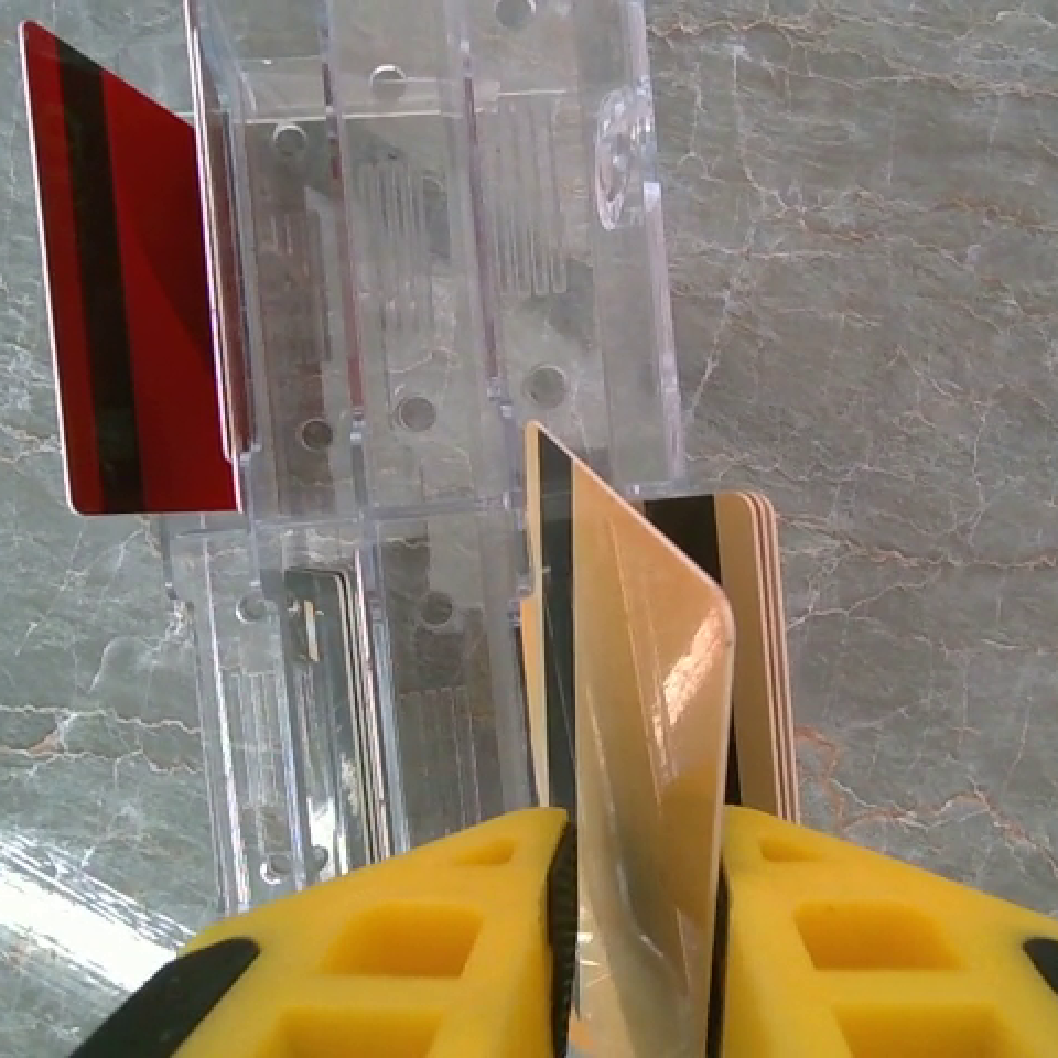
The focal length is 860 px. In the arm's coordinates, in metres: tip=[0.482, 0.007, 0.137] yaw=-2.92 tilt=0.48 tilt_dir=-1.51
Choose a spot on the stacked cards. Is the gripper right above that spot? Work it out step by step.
Stacked cards: at (761, 662)
Spot straight below the gripper: (640, 845)
Gap right in the picture ≈ 0.016 m
Gap up in the picture ≈ 0.018 m
Picture right, in the arm's axes = (cos(yaw), sin(yaw)) = (cos(-2.92), sin(-2.92)) = (-0.976, -0.220)
Picture up, in the arm's axes = (-sin(yaw), cos(yaw)) = (0.220, -0.976)
Move = gap right · picture right + gap up · picture up = 0.016 · (-0.976, -0.220) + 0.018 · (0.220, -0.976) = (-0.012, -0.021) m
Target = tip + move = (0.482, 0.007) + (-0.012, -0.021) = (0.470, -0.014) m
Distance to move = √((-0.012)² + (-0.021)²) = 0.024 m
Lined up (within 0.02 m)? 0.024 ≥ 0.02, so no
